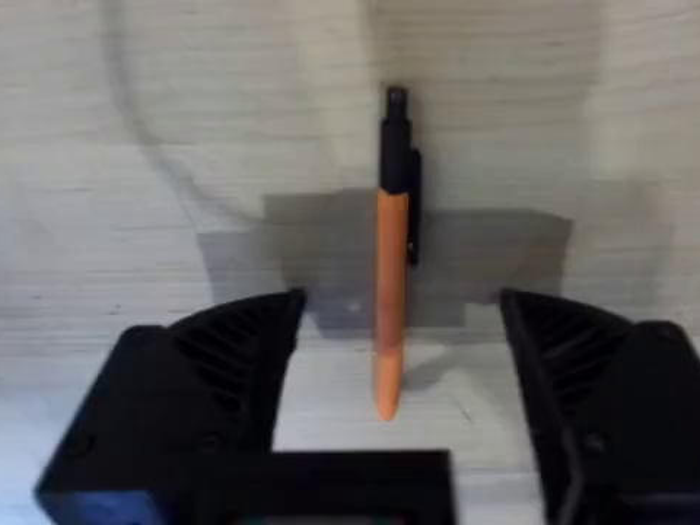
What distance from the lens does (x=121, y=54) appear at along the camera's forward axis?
0.532 feet

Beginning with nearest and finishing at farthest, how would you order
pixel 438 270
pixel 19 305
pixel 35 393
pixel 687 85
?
1. pixel 687 85
2. pixel 438 270
3. pixel 19 305
4. pixel 35 393

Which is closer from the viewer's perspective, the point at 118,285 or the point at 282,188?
the point at 282,188

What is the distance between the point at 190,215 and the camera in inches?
7.53

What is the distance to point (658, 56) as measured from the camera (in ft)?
0.496

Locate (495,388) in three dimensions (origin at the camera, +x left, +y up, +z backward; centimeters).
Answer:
(-6.4, -5.6, -23.2)

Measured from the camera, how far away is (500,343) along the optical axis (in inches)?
8.54

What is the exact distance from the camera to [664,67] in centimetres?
15.3

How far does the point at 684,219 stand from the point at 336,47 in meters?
0.134

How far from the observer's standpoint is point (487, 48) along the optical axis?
154 millimetres

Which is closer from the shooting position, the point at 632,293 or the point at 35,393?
the point at 632,293

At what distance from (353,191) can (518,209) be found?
5.8 centimetres

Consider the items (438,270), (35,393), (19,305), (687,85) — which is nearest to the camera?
(687,85)

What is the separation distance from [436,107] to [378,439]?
0.527 ft

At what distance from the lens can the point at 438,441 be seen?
0.830 ft

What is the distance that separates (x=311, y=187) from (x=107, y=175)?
0.068 meters

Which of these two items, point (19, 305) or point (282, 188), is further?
point (19, 305)

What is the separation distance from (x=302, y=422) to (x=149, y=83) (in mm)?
157

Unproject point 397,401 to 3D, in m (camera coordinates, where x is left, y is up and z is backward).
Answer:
(-0.020, -0.059, -0.226)

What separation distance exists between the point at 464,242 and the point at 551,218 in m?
0.032

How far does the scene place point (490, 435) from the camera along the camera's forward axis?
0.818 ft

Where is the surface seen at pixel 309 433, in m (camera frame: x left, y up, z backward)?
(0.018, -0.080, -0.254)

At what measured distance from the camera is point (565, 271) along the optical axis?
0.196 meters
